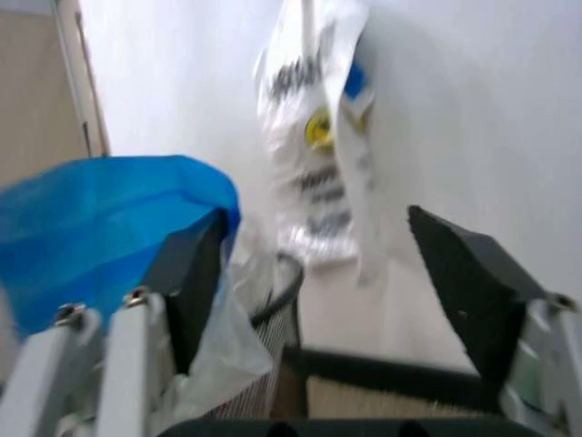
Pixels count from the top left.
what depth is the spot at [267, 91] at 54.3 cm
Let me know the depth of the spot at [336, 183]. 50.8 cm
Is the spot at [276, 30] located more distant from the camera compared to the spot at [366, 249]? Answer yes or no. yes
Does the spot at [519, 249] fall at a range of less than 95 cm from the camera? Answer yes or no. yes
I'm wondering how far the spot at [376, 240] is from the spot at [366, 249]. 3.6 cm
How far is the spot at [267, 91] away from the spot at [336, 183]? 18.1 cm
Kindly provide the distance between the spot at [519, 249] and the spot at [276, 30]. 44.9 cm
